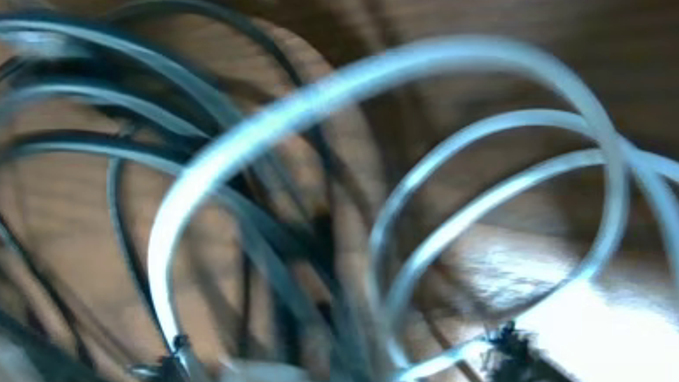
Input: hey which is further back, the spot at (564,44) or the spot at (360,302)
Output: spot at (360,302)
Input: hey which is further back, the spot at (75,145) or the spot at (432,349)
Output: spot at (75,145)
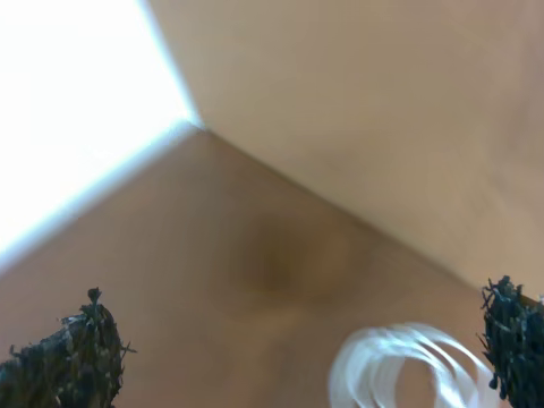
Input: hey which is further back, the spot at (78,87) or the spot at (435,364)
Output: spot at (78,87)
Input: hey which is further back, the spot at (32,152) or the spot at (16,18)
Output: spot at (32,152)
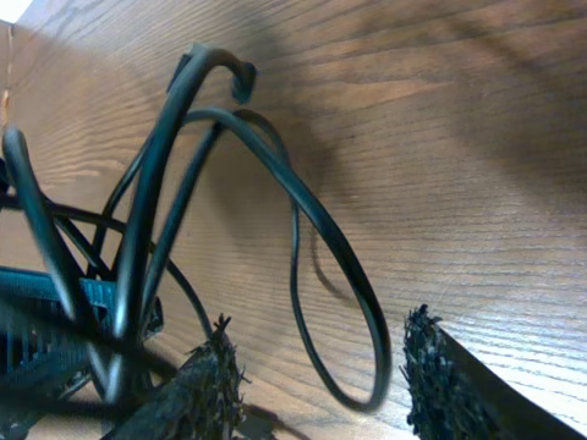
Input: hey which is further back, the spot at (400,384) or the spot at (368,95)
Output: spot at (368,95)
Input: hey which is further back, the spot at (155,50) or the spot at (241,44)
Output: spot at (155,50)
